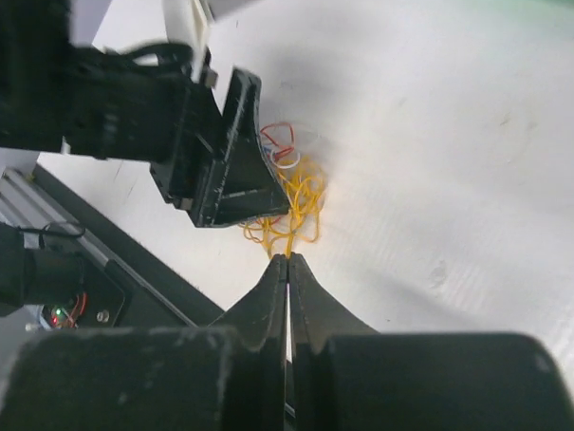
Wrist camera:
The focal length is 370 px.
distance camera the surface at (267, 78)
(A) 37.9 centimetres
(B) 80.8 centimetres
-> A
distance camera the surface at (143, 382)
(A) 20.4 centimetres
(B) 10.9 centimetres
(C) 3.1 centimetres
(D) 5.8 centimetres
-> C
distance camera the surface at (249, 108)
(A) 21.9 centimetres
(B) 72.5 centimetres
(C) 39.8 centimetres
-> A
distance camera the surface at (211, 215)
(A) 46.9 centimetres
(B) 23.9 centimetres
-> B
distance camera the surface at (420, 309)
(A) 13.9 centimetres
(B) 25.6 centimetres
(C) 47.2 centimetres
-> B
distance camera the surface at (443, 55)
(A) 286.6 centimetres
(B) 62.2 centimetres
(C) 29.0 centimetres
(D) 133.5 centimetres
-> C
